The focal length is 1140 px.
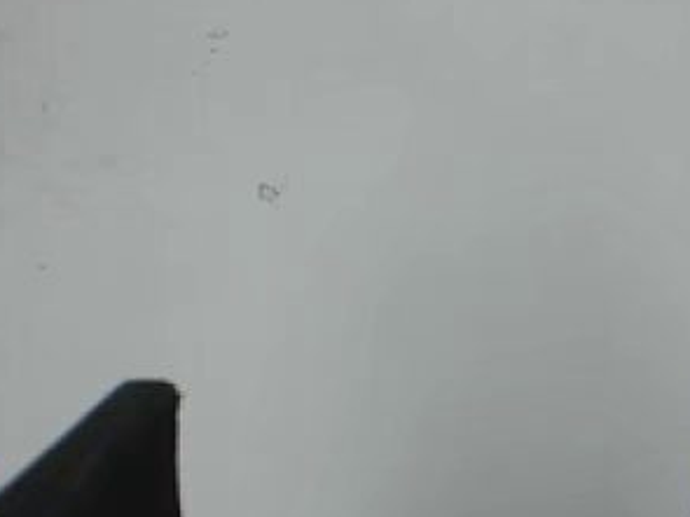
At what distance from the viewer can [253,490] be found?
352 millimetres

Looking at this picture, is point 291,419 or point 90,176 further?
point 90,176

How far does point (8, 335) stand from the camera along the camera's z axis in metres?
0.386

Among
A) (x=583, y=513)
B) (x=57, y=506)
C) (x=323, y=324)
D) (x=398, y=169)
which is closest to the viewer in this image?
(x=57, y=506)

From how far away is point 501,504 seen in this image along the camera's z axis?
0.345 meters

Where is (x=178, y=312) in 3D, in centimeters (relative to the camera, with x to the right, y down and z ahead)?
(-5.4, 1.8, 38.8)

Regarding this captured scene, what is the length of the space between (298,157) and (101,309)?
0.089 metres

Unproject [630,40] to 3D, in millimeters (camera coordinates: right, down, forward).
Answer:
(115, -88, 452)

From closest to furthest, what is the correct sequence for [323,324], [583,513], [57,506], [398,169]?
[57,506], [583,513], [323,324], [398,169]

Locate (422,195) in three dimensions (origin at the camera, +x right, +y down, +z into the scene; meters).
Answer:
(0.028, -0.023, 0.412)

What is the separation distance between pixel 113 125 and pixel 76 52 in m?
0.042

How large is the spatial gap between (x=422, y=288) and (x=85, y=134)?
0.140m

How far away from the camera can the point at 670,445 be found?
353mm

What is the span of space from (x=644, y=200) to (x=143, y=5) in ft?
0.705

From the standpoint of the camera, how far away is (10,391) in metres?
0.374

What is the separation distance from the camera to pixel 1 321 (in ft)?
1.275

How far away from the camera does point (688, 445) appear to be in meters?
0.353

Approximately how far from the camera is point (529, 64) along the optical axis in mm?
447

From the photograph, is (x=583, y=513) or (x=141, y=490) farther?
(x=583, y=513)

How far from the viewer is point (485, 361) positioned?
0.373 meters

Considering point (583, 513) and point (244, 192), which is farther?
point (244, 192)

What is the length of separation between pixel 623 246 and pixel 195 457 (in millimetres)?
161

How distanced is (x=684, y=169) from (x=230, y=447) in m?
0.192
